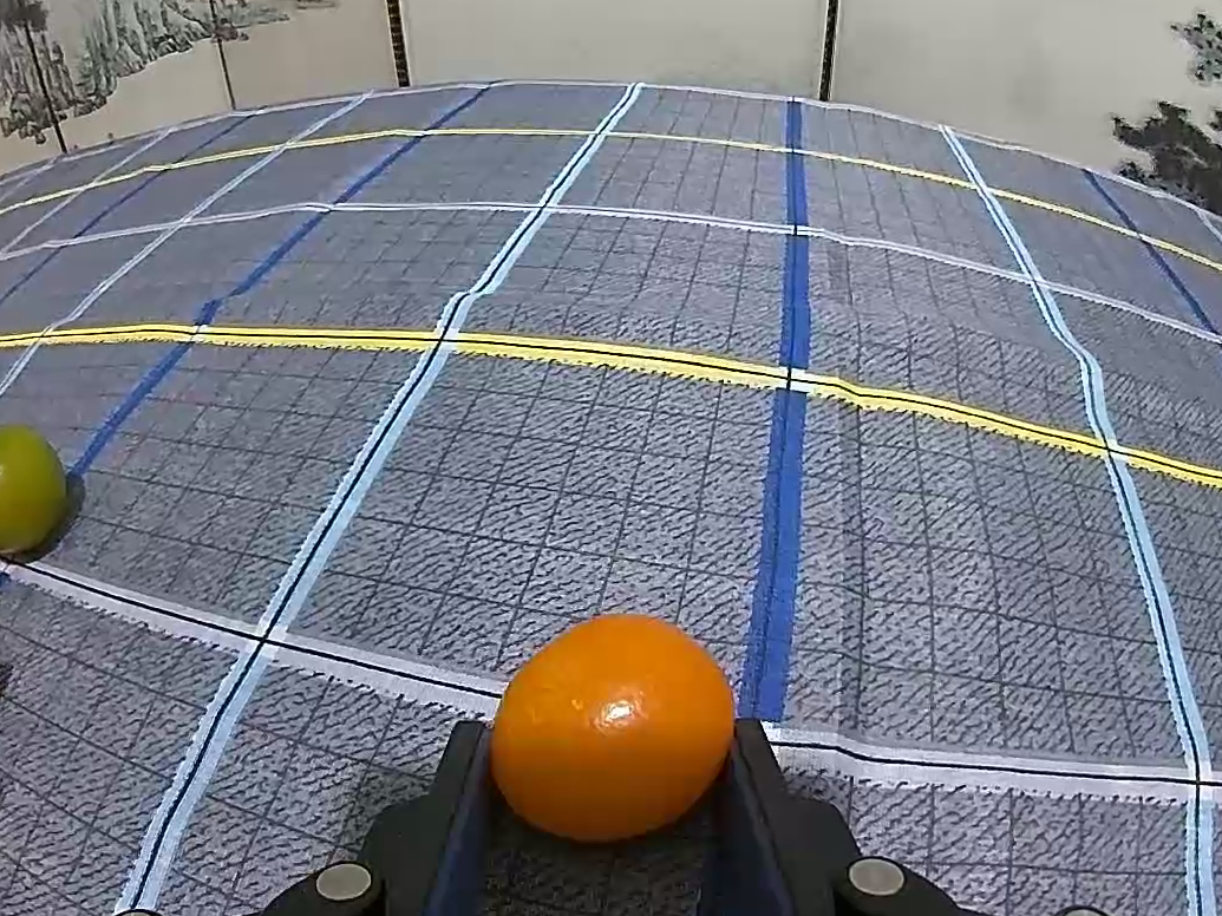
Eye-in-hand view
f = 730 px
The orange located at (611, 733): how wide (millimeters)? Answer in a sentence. To grasp the orange located at (611, 733), the gripper must open about 37 millimeters.
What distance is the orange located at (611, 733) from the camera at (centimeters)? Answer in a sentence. The orange located at (611, 733) is at a depth of 9.9 centimeters.
